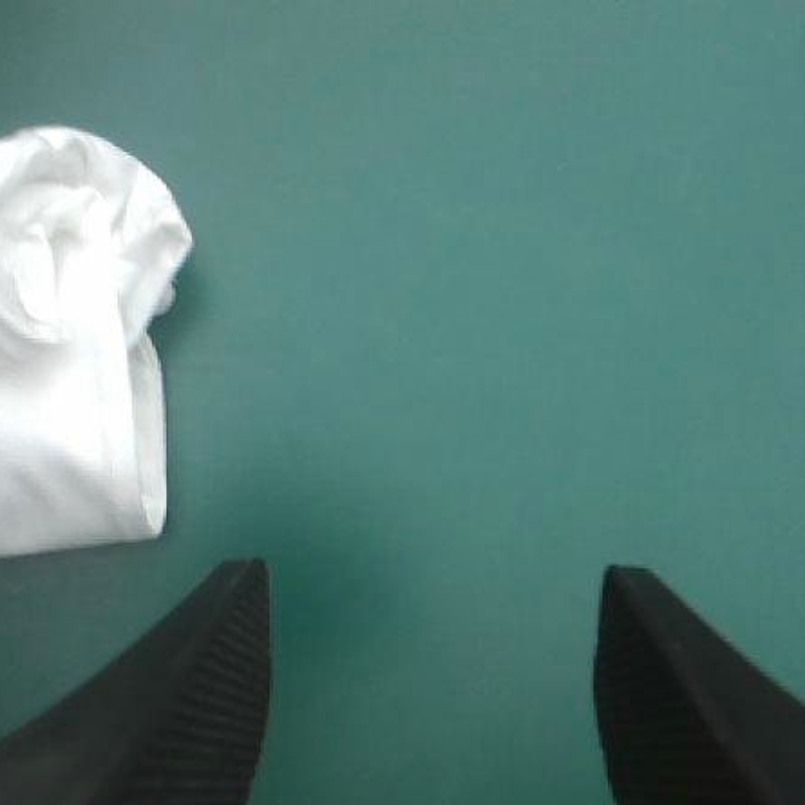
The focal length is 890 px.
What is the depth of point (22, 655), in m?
0.274
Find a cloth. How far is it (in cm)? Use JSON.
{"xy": [15, 261], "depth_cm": 24.4}
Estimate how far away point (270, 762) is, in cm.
28.0
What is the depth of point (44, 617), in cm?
27.6
